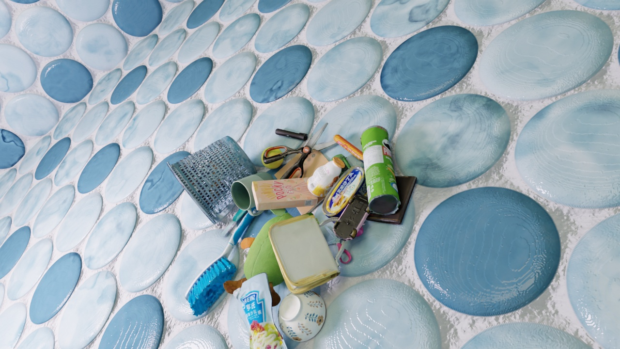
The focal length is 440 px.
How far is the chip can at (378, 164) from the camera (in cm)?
104.2
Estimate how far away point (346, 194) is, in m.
1.056
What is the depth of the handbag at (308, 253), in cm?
100.5
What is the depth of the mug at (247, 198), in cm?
122.9
